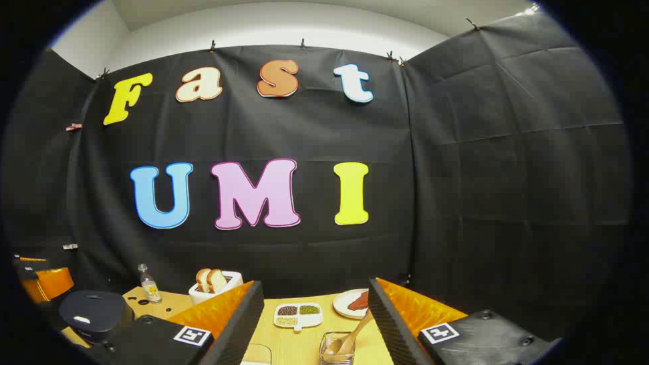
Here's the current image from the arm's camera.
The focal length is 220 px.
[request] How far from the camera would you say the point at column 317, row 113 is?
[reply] 97.2 cm.
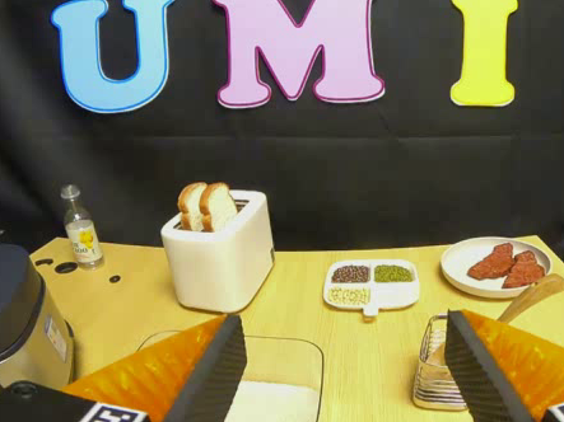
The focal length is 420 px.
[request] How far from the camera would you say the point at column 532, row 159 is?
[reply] 86.7 cm.
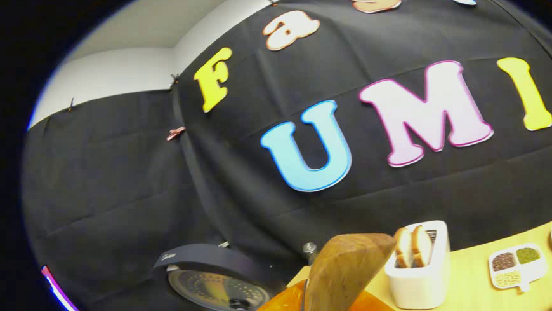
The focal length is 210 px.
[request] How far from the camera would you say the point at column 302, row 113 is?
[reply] 69.1 cm.
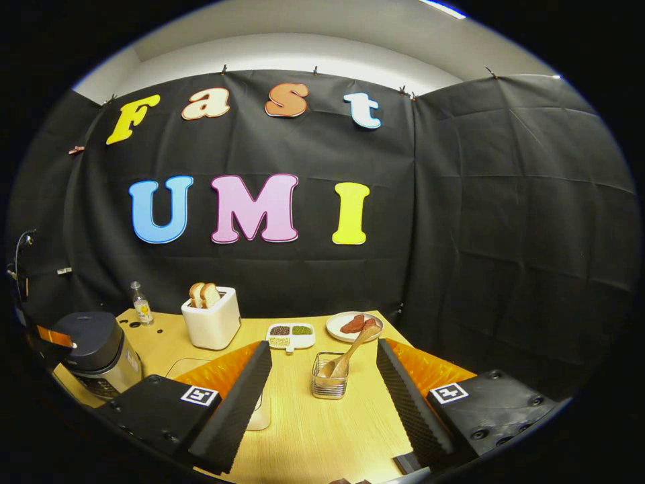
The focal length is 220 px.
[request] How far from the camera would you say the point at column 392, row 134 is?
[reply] 102.0 cm.
